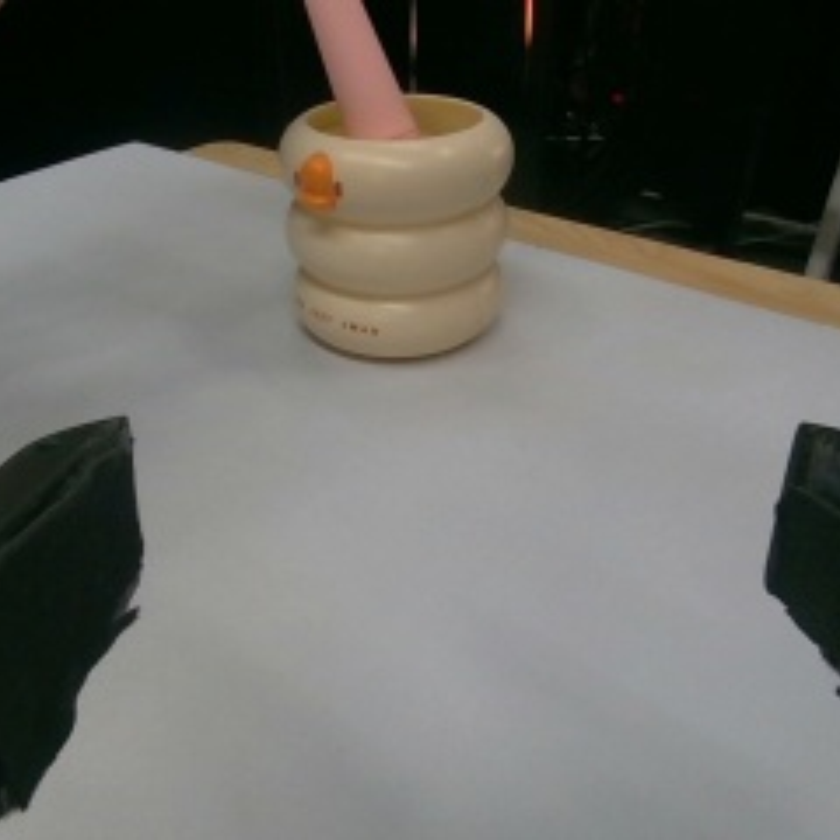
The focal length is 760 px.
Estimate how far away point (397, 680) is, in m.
0.212
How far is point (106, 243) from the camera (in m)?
0.479
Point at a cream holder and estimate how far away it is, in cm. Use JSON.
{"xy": [397, 222], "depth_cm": 30.9}
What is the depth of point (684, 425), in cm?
30.4
